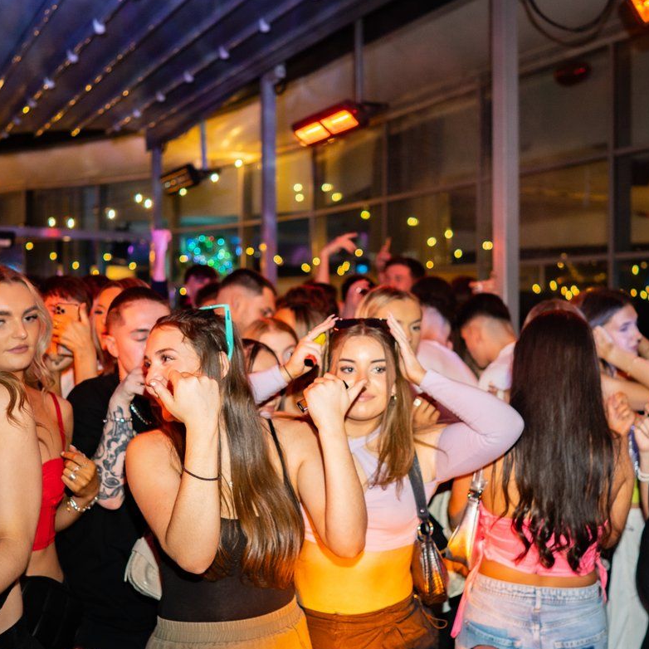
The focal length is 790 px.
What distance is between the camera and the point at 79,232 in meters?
11.1

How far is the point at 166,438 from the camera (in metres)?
1.93

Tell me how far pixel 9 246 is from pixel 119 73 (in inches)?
140

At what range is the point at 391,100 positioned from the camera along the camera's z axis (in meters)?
8.52

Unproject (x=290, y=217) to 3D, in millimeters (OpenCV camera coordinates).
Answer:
(-451, -1403, 10392)

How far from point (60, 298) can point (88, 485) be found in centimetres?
158

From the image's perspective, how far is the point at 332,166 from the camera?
9750mm

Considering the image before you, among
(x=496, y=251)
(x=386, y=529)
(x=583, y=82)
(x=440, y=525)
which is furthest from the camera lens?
(x=583, y=82)

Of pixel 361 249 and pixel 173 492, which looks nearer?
pixel 173 492

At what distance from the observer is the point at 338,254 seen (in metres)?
9.94

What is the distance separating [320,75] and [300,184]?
1.90m

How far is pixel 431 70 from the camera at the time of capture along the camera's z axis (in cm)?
782

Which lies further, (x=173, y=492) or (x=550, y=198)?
(x=550, y=198)

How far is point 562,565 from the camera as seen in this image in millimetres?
2280

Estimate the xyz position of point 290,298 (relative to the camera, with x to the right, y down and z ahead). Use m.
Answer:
(-0.19, -0.15, 4.41)

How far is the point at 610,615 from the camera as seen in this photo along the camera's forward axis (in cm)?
290

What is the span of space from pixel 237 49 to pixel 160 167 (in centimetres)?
391

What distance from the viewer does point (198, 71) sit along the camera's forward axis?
831 cm

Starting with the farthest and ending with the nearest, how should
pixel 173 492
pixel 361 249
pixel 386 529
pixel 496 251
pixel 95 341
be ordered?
pixel 361 249 > pixel 496 251 > pixel 95 341 > pixel 386 529 > pixel 173 492

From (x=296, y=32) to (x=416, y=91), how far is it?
1541mm

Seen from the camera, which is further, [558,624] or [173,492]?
[558,624]

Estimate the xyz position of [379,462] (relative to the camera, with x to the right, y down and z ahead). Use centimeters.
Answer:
(16, 40, 228)

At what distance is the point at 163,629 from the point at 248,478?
0.41 m
